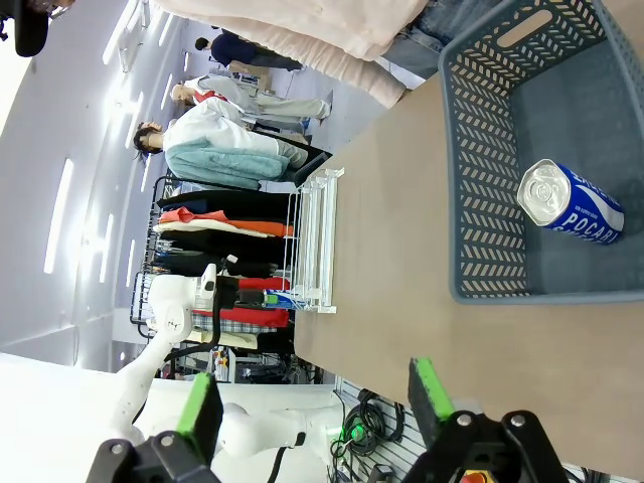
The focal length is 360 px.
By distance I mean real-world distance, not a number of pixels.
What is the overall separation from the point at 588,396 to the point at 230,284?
2.759 feet

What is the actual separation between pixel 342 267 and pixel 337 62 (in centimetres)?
47.3

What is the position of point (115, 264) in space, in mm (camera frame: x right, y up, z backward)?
(-2775, -206, -4333)

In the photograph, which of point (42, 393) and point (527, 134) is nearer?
point (527, 134)

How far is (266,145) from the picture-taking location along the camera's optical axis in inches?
84.89

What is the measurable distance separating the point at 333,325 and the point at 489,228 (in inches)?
22.58

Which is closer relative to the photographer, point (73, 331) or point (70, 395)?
point (70, 395)

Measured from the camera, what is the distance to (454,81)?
1.296 ft

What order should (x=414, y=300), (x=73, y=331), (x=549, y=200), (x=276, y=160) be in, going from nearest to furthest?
(x=549, y=200) < (x=414, y=300) < (x=276, y=160) < (x=73, y=331)

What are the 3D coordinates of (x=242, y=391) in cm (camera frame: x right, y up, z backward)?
(-46.4, -82.4, -195.3)

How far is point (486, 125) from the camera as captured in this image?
0.409 m

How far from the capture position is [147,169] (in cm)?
502.8

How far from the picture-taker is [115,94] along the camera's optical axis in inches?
141.73

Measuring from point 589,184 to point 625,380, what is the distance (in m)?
0.197

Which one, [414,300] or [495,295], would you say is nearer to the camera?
[495,295]

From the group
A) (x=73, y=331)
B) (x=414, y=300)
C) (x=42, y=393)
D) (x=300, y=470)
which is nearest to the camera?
(x=414, y=300)

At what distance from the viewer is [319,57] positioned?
66.8 cm

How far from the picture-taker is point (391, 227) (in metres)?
0.697

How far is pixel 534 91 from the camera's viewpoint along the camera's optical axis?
39.3 centimetres

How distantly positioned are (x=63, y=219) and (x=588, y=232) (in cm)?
395.2

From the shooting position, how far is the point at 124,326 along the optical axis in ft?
14.823

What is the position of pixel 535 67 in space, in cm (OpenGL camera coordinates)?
(27.7, 23.5, -37.5)

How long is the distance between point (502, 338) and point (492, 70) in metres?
0.348
